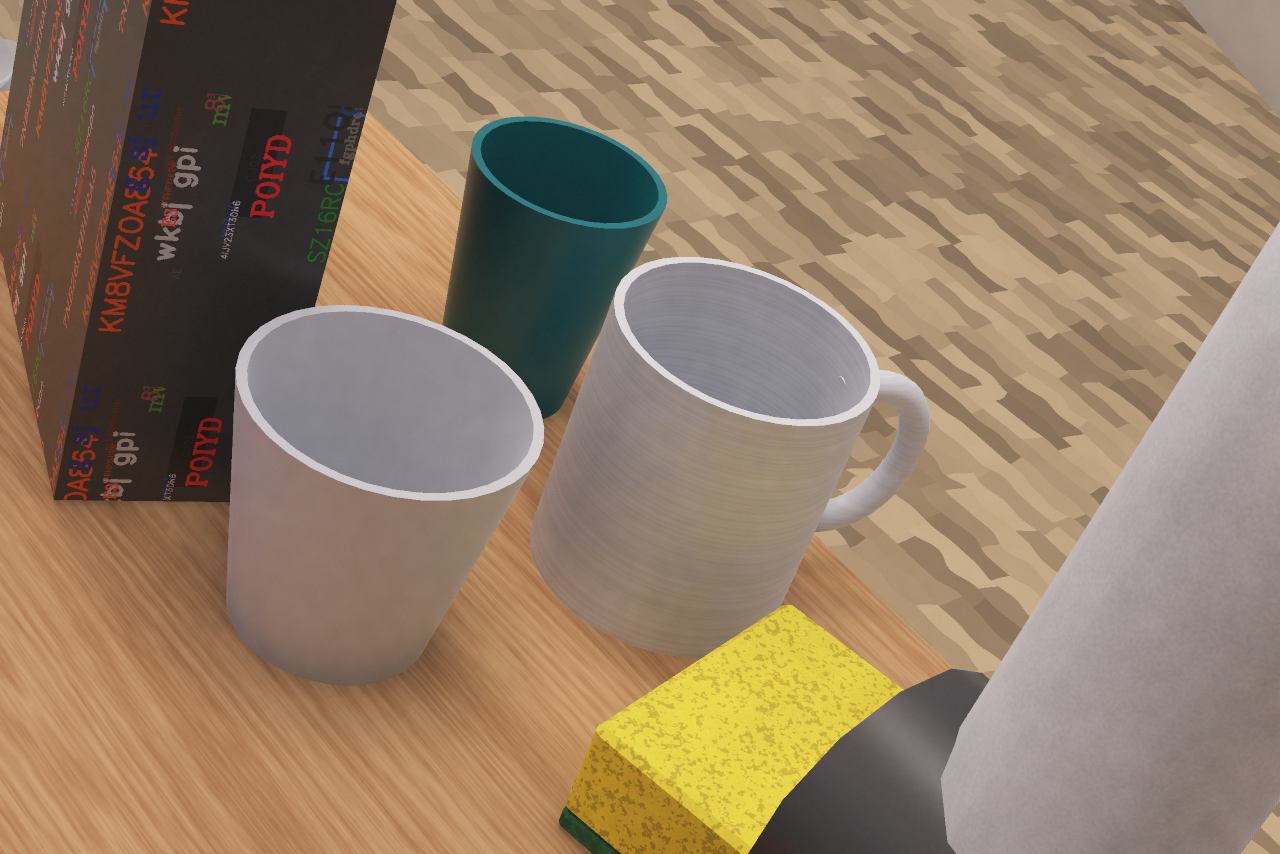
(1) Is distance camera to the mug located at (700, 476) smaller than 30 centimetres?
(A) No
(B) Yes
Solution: A
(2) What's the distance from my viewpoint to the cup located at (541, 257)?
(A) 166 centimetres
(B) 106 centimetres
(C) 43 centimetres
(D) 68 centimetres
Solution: D
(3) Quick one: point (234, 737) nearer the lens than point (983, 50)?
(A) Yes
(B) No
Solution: A
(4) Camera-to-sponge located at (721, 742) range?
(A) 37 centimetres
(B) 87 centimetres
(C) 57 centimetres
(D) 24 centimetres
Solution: C
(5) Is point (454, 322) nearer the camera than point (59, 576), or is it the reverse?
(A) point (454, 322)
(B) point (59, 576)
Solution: B
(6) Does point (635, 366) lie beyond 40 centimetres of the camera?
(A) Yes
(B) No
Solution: A
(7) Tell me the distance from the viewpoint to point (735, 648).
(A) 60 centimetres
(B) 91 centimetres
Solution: A
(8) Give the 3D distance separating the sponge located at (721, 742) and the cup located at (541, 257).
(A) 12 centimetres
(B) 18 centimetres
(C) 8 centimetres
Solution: B
